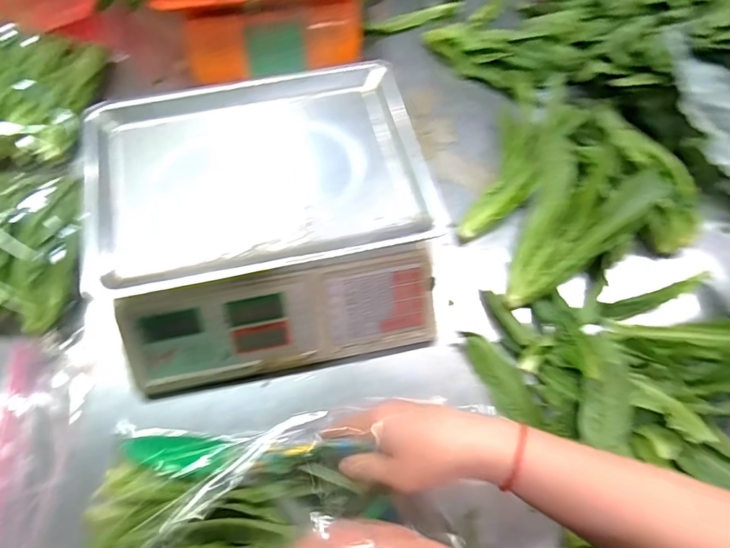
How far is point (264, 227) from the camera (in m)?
0.449
